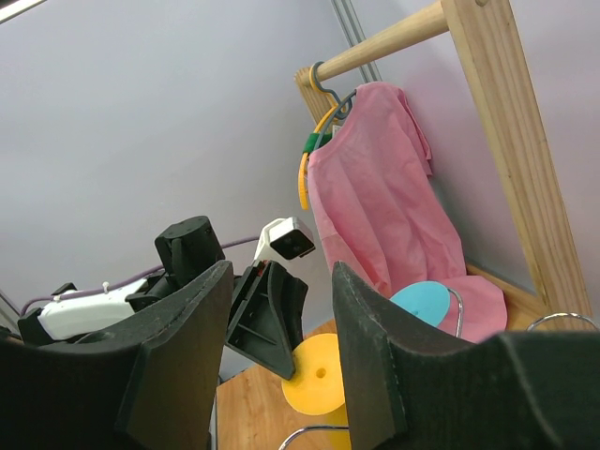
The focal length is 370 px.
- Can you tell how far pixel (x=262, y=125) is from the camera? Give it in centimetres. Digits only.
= 87.2
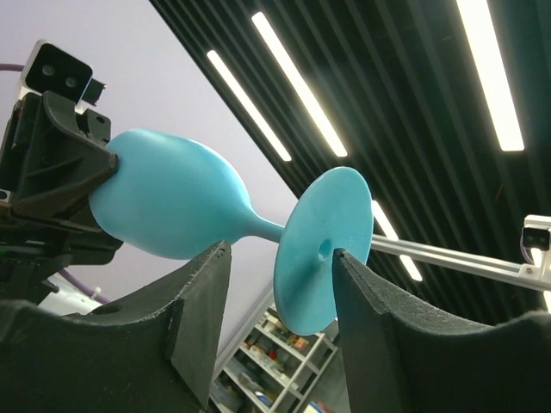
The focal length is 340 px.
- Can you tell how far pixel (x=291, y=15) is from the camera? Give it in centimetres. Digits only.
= 200.0
